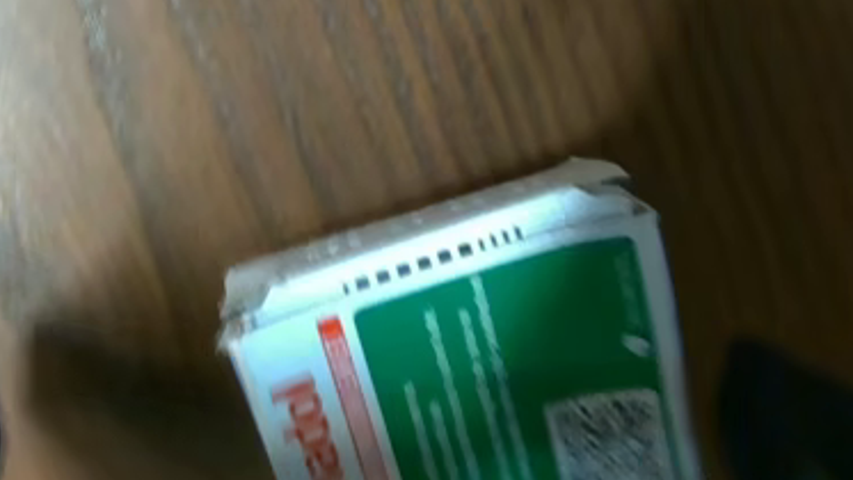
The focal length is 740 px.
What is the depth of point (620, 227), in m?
0.088
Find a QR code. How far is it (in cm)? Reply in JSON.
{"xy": [607, 428], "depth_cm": 9.2}
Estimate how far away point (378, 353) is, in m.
0.088
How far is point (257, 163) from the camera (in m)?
0.105
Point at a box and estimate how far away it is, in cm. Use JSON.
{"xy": [449, 341], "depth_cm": 8.9}
